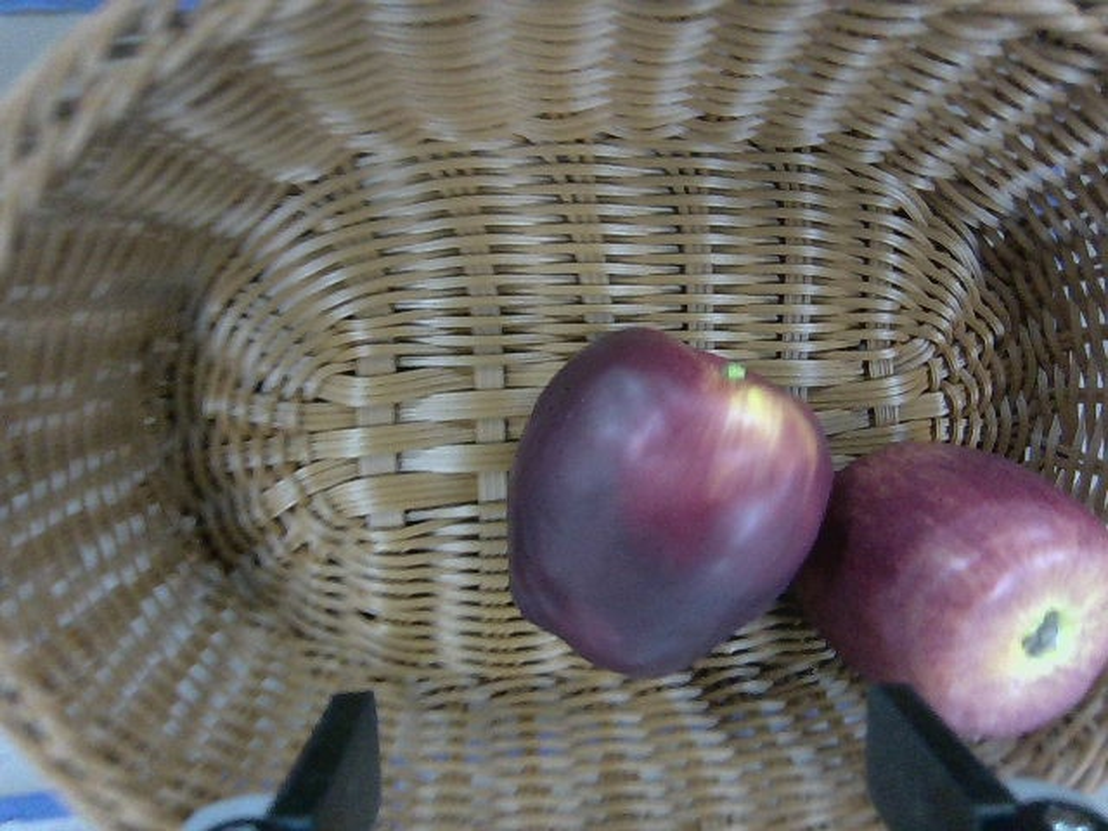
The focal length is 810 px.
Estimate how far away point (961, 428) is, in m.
0.269
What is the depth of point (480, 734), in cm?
24.7
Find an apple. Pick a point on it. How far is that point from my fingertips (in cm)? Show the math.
Where the fingertips would meet: at (616, 705), depth ≈ 16.0 cm
Apple: at (670, 480), depth ≈ 17.6 cm
Forward = object depth - fingertip depth = 17.6 - 16.0 = 1.6 cm
Right of the fingertips ≈ 1.3 cm
Down from the fingertips ≈ -4.3 cm
Total distance = sqrt(forward^2 + right^2 + down^2) = sqrt(1.6^2 + 1.3^2 + (-4.3)^2) = 4.8 cm
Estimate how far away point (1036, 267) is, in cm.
25.4
